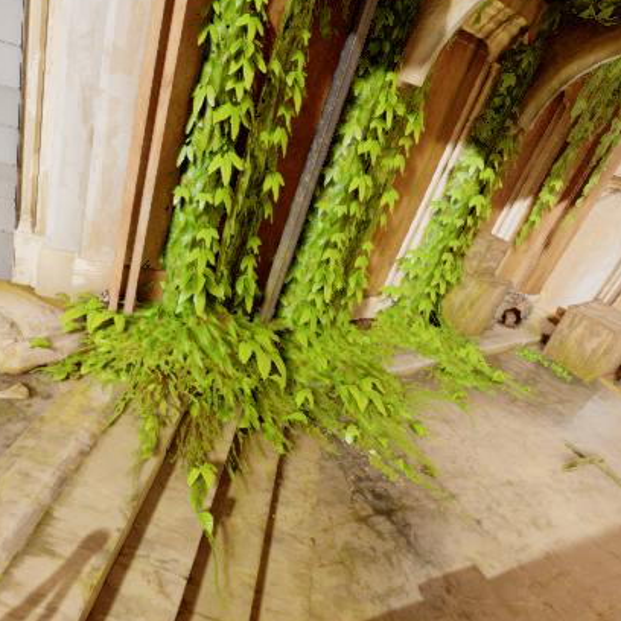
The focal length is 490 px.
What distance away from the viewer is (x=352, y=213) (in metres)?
5.16

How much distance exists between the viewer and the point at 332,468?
173 inches

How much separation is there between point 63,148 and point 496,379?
19.8 feet

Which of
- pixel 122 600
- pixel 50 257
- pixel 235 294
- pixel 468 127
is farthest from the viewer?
pixel 468 127

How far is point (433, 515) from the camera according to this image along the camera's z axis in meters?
4.32

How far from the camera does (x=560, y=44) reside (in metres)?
6.03

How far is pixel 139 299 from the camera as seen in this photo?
417cm

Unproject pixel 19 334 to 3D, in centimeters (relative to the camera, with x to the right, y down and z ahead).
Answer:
(-219, 18, 344)

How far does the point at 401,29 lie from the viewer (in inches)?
180

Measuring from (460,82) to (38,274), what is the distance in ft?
16.8

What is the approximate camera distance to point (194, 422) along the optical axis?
3576 millimetres

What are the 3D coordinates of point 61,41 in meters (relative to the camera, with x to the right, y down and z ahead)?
(-1.72, -1.83, 3.30)

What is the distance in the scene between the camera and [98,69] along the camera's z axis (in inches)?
135

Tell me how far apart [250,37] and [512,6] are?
133 inches

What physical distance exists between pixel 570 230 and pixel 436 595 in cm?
814

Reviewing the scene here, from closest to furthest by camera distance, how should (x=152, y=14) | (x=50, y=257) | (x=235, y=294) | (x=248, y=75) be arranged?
(x=152, y=14), (x=248, y=75), (x=50, y=257), (x=235, y=294)

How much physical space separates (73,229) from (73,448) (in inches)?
75.0

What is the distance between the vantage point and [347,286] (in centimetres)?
615

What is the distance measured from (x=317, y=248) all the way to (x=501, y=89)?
297 centimetres

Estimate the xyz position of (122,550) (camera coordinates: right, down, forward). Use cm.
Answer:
(-107, 136, 258)

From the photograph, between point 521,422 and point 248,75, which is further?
point 521,422

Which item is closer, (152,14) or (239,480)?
(152,14)

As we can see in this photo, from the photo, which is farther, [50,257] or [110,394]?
[50,257]
